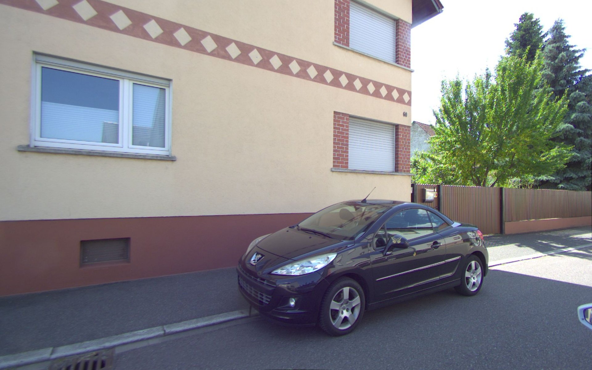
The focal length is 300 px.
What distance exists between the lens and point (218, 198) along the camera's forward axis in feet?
18.3

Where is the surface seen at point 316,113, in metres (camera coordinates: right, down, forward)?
(0.40, -1.58, 6.79)

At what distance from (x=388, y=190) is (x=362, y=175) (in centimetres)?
103

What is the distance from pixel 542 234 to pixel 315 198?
30.4 ft

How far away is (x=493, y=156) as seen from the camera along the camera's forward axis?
12573 millimetres

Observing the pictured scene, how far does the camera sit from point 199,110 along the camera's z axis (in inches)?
212

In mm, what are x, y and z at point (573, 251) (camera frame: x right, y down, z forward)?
(7298, 1631, 8036)

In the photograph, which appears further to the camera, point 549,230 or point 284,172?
point 549,230

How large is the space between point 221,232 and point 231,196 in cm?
65

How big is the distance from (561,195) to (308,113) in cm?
1412

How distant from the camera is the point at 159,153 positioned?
17.0 feet

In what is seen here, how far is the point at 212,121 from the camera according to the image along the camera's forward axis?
5.51 metres

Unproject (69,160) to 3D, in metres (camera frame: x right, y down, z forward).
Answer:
(-3.30, -0.38, 4.39)

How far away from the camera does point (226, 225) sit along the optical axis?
567 centimetres

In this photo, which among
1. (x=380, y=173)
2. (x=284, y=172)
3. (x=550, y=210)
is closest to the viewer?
(x=284, y=172)

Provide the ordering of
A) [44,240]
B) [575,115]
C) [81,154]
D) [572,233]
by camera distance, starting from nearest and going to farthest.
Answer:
[44,240] < [81,154] < [572,233] < [575,115]

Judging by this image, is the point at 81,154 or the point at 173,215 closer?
the point at 81,154

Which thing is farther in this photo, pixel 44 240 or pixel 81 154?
pixel 81 154

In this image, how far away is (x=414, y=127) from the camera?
35.7 meters

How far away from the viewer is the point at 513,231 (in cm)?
1126

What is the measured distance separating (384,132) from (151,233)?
6127 mm

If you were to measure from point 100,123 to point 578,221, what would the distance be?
20.2 metres

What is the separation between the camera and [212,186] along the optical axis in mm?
5539
